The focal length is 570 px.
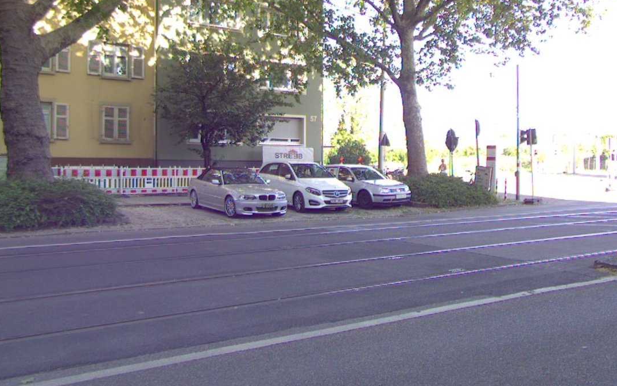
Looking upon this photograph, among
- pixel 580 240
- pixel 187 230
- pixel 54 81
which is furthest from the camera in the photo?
pixel 54 81

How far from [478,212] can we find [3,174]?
1260 centimetres

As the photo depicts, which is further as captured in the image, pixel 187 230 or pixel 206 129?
pixel 206 129

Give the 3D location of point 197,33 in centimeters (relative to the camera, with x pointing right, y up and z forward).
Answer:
(-566, 780, 2824)

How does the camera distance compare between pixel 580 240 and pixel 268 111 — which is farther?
pixel 268 111

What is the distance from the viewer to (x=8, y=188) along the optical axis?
513 inches

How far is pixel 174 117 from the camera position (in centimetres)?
2546

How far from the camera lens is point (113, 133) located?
1049 inches

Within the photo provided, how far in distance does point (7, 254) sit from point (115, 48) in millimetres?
20389

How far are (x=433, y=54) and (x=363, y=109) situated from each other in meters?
39.1

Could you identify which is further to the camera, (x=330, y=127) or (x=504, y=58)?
(x=330, y=127)

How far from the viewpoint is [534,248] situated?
9.39 m

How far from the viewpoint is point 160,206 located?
17361 millimetres

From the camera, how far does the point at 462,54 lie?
26.3m

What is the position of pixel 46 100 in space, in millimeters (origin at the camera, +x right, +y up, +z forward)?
(-11817, 4002, 25066)

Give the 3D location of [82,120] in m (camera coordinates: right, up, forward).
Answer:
(-10.46, 3.23, 25.84)

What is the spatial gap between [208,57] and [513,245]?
779 inches

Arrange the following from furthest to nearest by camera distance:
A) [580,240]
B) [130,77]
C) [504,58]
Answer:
[504,58]
[130,77]
[580,240]

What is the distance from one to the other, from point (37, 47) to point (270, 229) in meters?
8.03

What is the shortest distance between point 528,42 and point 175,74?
1626 cm

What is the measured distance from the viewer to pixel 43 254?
8.26 m

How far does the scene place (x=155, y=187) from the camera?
2149cm

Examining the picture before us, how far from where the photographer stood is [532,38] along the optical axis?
2610cm
